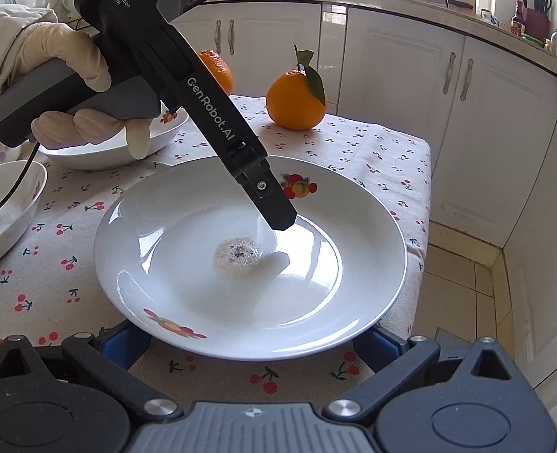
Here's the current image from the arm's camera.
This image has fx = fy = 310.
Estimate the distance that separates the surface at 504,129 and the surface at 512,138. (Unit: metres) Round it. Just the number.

0.04

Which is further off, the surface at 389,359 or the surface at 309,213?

surface at 309,213

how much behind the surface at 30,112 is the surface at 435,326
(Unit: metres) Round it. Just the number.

0.69

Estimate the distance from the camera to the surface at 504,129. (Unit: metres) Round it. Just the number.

0.78

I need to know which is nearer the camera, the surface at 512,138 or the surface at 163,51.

surface at 163,51

